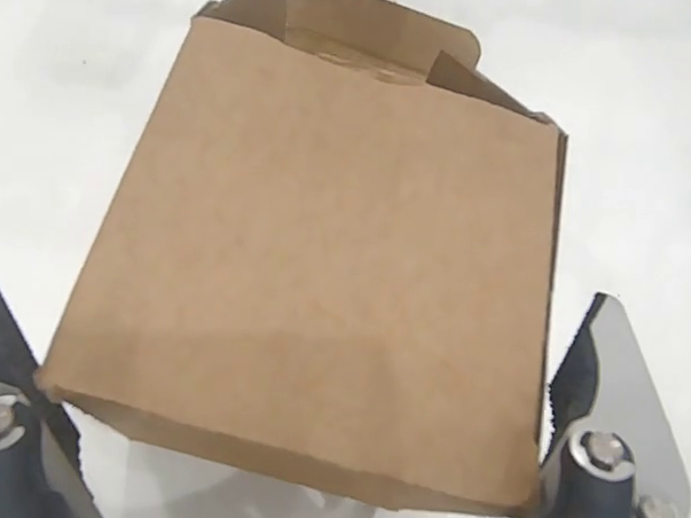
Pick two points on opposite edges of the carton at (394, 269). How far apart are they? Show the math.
Physical size ≈ 8.3 cm
Opposite edges: (127, 169), (548, 327)
Apparent size = sqrt((548 - 127)^2 + (327 - 169)^2) = 450 px
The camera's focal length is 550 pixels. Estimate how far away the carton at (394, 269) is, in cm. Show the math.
Distance from the camera = focal length * physical size / apparent size = 550 * 8.3 / 450 = 10.1 cm
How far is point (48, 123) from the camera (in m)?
0.190
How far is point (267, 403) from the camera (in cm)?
8.8
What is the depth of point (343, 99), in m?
0.111
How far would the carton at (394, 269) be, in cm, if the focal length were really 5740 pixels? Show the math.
Distance from the camera = focal length * physical size / apparent size = 5740 * 8.3 / 450 = 105.9 cm
